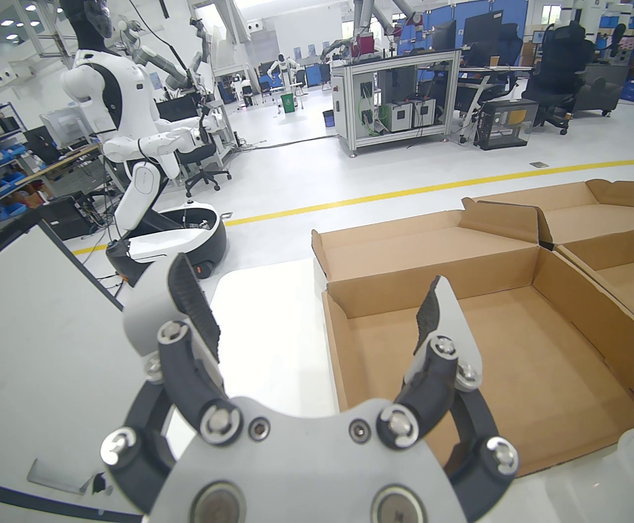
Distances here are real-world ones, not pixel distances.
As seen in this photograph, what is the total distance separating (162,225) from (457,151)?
2.834 metres

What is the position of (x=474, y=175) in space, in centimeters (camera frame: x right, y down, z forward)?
(144.1, -78.0, 199.9)

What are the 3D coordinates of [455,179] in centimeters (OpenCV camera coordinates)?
(126.3, -73.5, 199.9)

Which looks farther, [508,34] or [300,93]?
[300,93]

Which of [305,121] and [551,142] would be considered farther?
[305,121]

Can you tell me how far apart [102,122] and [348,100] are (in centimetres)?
224.0

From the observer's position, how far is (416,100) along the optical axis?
253.5 centimetres

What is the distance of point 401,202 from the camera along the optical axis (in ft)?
6.101

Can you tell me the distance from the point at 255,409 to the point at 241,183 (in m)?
3.007

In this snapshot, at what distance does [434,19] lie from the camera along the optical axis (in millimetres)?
2743

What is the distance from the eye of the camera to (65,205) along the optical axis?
7.594 ft

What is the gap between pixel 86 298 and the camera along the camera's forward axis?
45.0cm

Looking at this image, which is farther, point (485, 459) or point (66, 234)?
point (66, 234)

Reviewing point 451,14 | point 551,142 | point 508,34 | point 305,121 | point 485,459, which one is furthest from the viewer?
point 305,121

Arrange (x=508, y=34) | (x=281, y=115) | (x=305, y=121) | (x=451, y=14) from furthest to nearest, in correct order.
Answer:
1. (x=281, y=115)
2. (x=305, y=121)
3. (x=451, y=14)
4. (x=508, y=34)

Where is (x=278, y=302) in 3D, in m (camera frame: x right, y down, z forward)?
(-0.054, 0.066, 0.419)

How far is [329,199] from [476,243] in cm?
181.8

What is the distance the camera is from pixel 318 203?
2.088 meters

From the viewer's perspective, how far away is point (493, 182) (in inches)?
73.33

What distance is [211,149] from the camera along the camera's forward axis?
259.9 centimetres

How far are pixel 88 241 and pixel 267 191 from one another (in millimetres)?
1909

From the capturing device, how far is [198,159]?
2.574m

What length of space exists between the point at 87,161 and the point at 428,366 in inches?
177.61
